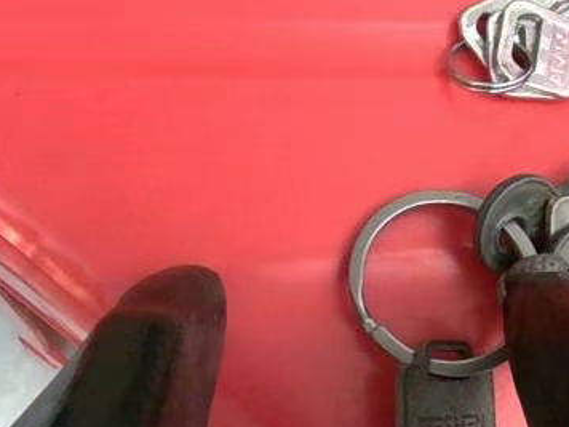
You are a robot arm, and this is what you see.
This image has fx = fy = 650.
Input: Please tell me the depth of point <222, 191> as seen from the camera. [meters] Roughly is fine. Tell me briefly.
Output: Close to 0.12 metres.
Input: Can you tell me whether point <88, 354> or point <507, 243> is closer to the camera? Tell me briefly.
Output: Point <88, 354> is the nearer one.
Input: Please identify which of point <306, 360> and point <432, 75> is nearest the camera. Tell me briefly.
Output: Point <306, 360> is nearer.
Input: Please estimate how far point <306, 360> lies from point <88, 354>. [meters] Roughly is fine. Tell me briefly.
Output: Roughly 0.05 metres in a straight line.
